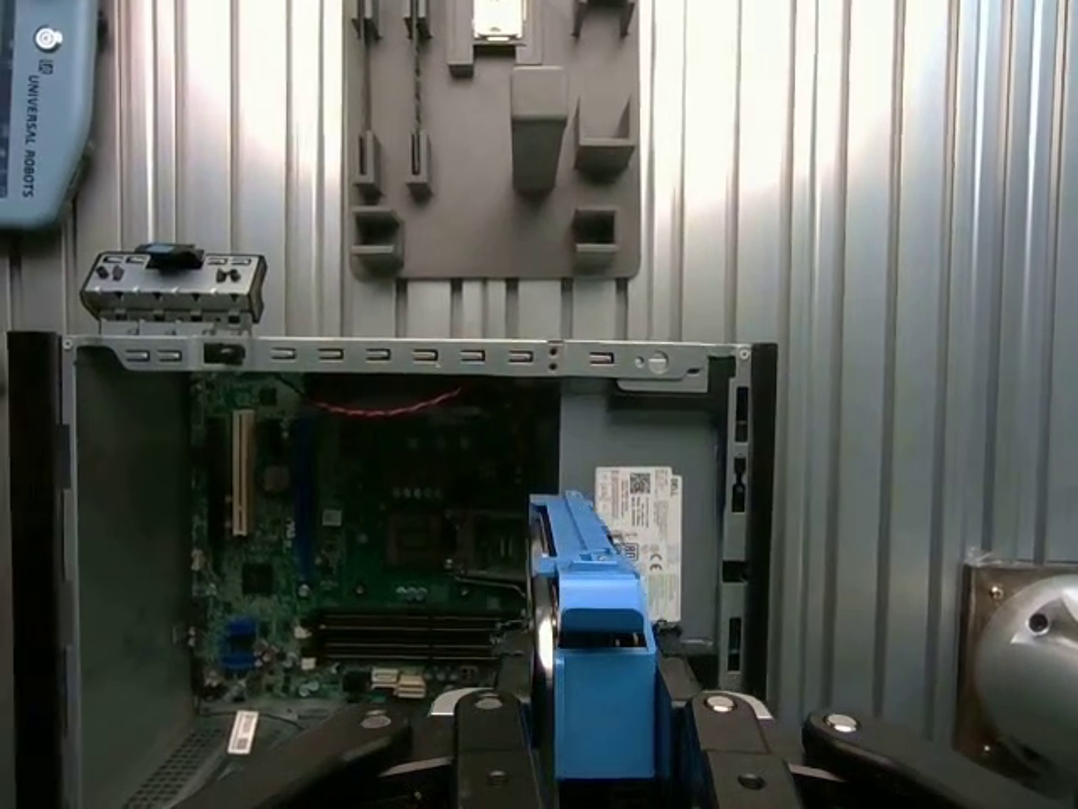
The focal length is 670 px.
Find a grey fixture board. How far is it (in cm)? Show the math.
Position in the image: (492, 142)
Edges: (347, 139), (637, 139)
Apparent span = 637 − 347 = 290 px
True span ≈ 19.7 cm
Distance = focal length × true span / apparent span = 670 × 19.7 / 290 = 45.5 cm
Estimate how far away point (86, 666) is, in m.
0.340
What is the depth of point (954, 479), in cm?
48.5
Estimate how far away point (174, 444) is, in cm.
44.5
